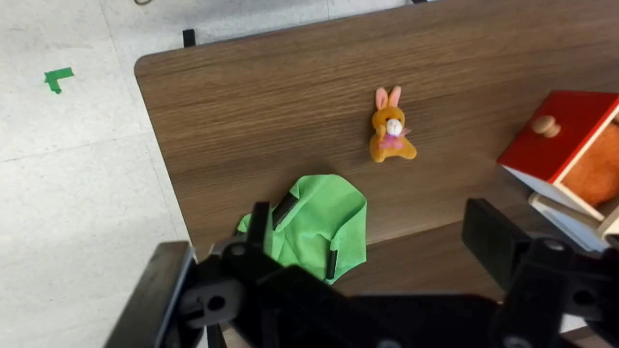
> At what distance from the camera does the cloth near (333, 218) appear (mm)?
436 mm
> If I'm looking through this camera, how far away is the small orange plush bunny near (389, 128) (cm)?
39.3 cm
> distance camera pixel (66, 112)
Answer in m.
1.004 m
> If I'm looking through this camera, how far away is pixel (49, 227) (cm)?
110.6 cm
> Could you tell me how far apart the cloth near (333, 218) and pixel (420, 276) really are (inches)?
6.7 in
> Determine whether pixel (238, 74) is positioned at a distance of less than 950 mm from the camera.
Yes
